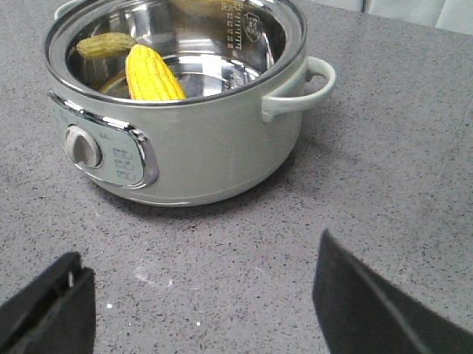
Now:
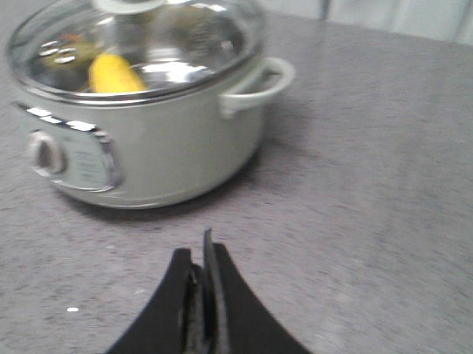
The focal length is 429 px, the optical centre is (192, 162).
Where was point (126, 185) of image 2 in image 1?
[161, 183]
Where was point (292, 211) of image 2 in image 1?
[330, 216]
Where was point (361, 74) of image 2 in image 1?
[403, 72]
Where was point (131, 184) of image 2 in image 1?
[166, 182]
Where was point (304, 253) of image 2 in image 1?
hidden
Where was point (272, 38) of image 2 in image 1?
[309, 30]
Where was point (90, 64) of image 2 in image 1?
[123, 54]
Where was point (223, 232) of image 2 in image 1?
[260, 235]
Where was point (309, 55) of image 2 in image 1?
[348, 49]
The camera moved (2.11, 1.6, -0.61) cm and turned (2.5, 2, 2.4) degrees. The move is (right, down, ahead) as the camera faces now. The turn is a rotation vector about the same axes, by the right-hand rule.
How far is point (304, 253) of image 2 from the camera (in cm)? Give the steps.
In image 1: hidden, so can't triangulate
Estimated depth: about 37.4 cm
